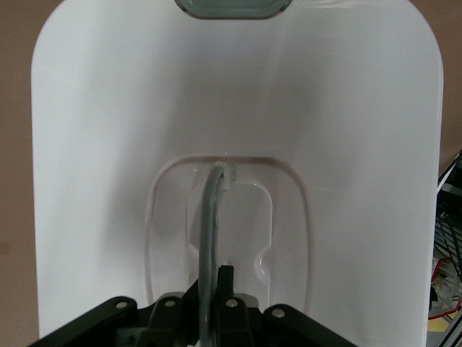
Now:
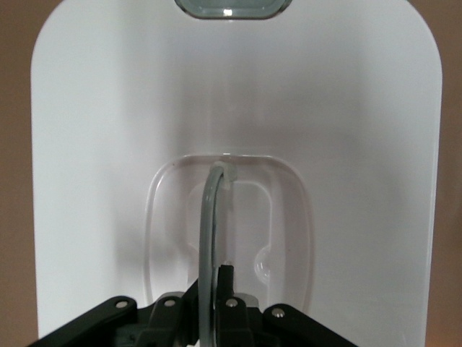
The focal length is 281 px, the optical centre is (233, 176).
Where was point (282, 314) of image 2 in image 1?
on the gripper
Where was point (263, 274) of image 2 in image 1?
moved
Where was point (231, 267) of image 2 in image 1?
on the gripper
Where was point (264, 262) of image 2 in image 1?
moved
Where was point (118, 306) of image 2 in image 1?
on the gripper
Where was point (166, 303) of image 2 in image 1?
on the gripper
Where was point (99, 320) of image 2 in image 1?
on the gripper
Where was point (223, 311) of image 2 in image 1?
on the gripper
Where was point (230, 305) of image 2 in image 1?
on the gripper
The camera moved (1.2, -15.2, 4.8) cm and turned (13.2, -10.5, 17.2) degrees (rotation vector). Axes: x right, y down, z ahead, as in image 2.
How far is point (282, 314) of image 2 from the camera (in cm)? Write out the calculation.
Match in image 1: it moves with the camera, so can't triangulate
Estimated depth ~ 10.8 cm
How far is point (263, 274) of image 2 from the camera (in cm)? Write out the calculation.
Match in image 1: it moved, so can't triangulate
Estimated depth ~ 17.3 cm
